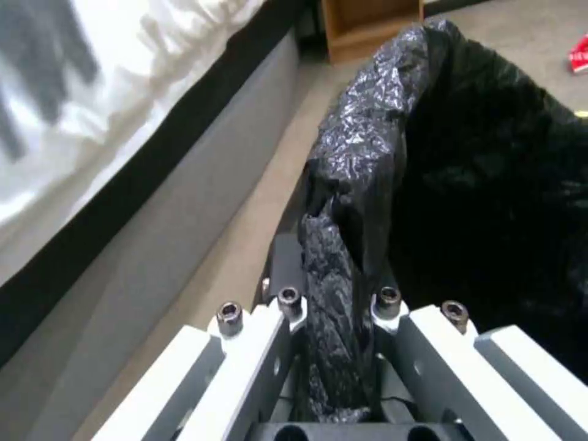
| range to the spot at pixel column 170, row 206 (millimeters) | 620 |
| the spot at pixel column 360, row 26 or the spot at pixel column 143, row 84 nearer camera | spot at pixel column 143, row 84 |
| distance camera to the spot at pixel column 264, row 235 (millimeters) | 718 |
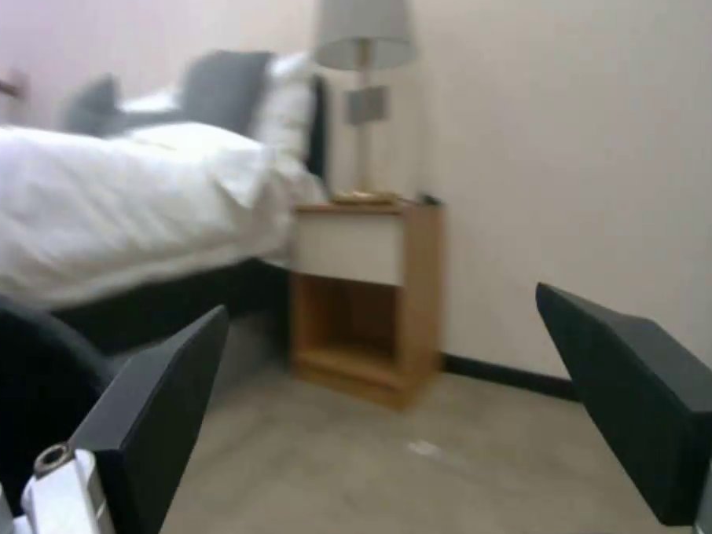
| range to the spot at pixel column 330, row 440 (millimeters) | 967 |
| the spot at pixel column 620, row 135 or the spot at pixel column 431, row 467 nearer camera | spot at pixel column 431, row 467 |
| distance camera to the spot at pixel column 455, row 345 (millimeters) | 1331 |
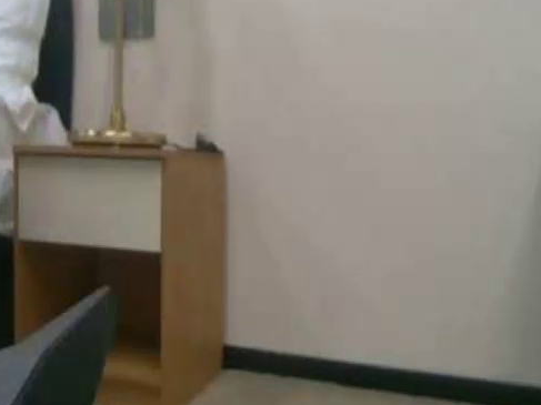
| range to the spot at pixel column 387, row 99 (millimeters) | 1325 |
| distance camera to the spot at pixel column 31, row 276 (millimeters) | 1310 |
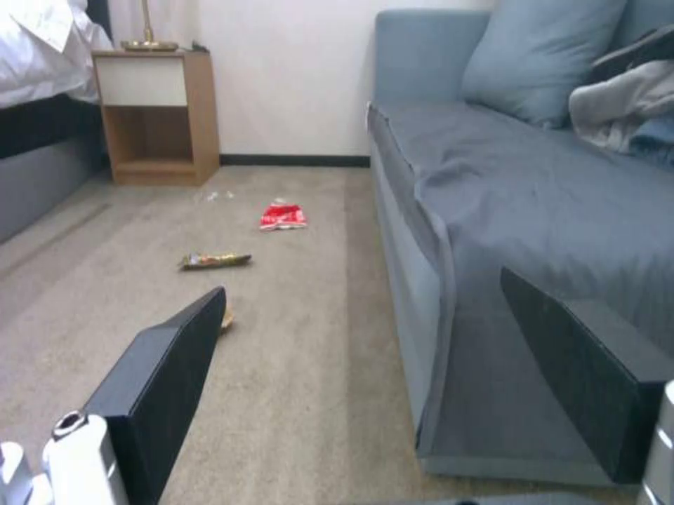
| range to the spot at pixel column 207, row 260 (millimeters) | 1024 |
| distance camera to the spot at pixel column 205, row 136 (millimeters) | 1671 |
